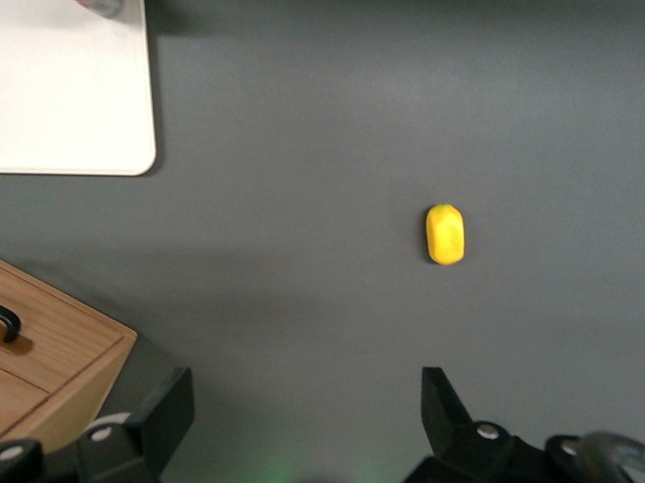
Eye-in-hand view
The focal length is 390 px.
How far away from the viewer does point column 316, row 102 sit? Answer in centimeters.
around 50.7 cm
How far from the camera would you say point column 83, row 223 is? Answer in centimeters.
around 54.7 cm
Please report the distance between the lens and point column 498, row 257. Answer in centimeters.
around 55.0 cm
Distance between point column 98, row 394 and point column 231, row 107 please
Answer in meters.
around 0.441 m
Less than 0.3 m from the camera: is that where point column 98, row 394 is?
nope
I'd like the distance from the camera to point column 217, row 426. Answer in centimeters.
around 61.8 cm
